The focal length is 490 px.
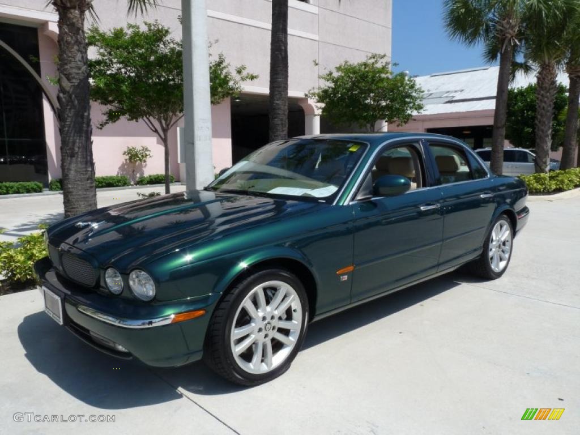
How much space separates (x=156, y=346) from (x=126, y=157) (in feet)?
54.1

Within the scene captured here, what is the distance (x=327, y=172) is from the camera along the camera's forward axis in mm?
3881

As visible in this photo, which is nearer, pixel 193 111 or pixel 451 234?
pixel 451 234

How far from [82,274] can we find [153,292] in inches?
26.5

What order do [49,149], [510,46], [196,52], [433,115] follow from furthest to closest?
[433,115]
[49,149]
[510,46]
[196,52]

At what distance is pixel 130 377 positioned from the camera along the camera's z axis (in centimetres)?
325

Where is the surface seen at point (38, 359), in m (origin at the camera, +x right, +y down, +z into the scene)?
(-1.79, 1.01, 3.48)

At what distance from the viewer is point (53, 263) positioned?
11.6 ft

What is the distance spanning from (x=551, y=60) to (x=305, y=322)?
1592cm

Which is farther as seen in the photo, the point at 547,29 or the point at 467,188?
the point at 547,29

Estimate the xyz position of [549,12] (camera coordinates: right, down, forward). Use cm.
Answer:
(715, -565, 1344)

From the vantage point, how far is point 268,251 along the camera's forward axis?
3.03m

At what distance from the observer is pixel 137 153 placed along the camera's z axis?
711 inches

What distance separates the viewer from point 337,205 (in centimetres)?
354

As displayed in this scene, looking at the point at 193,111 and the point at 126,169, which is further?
the point at 126,169

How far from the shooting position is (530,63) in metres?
17.6

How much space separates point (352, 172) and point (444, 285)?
7.22 ft

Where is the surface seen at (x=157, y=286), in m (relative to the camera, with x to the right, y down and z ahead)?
(-0.72, 0.38, 2.67)

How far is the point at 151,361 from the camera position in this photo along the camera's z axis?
2.74 metres

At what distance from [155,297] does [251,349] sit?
78 centimetres

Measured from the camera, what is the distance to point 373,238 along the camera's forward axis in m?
3.70

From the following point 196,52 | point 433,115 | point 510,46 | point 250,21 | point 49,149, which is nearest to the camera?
point 196,52

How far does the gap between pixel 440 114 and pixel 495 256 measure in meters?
24.8
